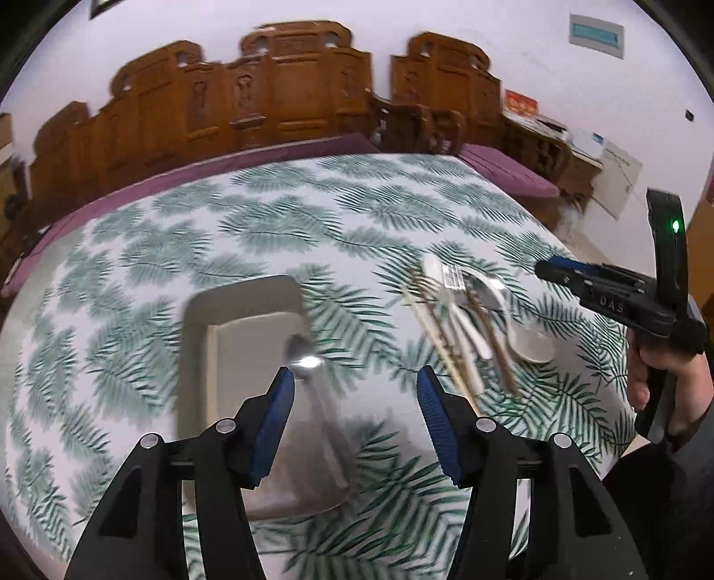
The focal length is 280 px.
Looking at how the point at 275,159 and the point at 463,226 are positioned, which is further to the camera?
the point at 275,159

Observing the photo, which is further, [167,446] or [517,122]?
[517,122]

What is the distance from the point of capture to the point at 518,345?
276 millimetres

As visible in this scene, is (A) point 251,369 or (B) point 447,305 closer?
(A) point 251,369

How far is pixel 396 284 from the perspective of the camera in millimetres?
334

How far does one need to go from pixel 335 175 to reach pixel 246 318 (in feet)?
1.34

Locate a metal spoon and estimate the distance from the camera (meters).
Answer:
(313, 393), 0.237 meters

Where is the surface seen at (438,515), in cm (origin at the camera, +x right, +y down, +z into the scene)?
(6.6, 17.1, 16.5)

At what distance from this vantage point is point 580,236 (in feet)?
4.44

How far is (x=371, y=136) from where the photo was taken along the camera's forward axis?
110.4 cm

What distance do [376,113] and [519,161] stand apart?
32.90 inches

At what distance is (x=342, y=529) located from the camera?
6.24 inches

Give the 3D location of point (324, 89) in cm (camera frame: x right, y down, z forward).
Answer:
(-15.1, -99.5, 98.1)

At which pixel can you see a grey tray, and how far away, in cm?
(197, 357), 23.5 cm

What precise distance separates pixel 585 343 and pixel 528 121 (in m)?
1.72

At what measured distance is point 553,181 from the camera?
1.01m

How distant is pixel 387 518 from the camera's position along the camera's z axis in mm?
166

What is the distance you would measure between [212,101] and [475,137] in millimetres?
1392

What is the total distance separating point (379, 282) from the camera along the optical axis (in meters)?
0.34
